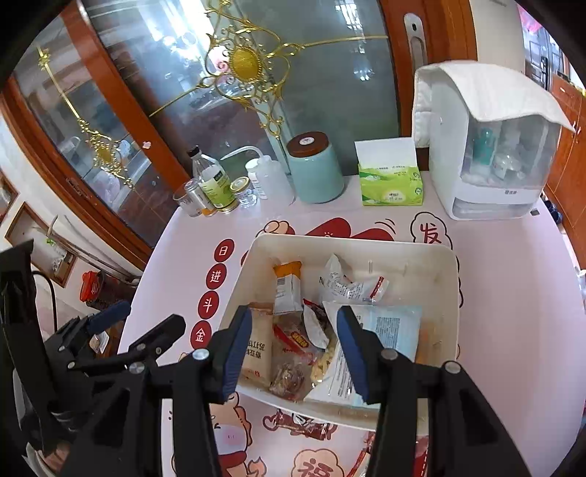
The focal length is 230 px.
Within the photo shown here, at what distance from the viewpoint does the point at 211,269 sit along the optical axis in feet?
1.572

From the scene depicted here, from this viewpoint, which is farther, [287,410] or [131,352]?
[287,410]

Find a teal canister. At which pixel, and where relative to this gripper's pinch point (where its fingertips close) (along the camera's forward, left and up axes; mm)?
(317,170), offset (287, -45, 196)

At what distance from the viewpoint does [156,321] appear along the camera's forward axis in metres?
0.445

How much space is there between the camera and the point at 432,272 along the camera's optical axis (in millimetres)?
297

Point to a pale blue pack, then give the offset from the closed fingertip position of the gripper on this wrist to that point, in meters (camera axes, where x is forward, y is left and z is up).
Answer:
(394, 326), offset (0.108, -0.118, -0.051)

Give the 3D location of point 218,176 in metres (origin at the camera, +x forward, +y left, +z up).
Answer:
(0.494, 0.180, 0.182)

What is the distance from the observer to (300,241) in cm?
34.7

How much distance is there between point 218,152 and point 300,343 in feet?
1.639

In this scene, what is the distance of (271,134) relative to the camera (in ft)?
1.561

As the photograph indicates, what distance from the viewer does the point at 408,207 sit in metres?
0.409

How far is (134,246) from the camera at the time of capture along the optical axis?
3.523ft

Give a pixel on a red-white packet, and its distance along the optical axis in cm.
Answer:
[304, 425], 25.3 cm

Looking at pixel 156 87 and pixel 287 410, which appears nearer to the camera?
pixel 287 410

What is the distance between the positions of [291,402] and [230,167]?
0.541 metres

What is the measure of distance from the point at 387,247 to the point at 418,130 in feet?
0.863

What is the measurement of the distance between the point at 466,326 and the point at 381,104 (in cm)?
45.8

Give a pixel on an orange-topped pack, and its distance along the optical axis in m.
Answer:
(287, 281), 0.358 m

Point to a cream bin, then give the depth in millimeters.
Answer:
(351,246), 319 millimeters

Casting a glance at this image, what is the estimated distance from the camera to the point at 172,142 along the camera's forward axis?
50.1 cm

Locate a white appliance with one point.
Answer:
[490, 147]

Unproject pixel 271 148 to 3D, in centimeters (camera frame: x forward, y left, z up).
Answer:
(51.1, 5.5, 25.8)

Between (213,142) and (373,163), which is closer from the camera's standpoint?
(373,163)
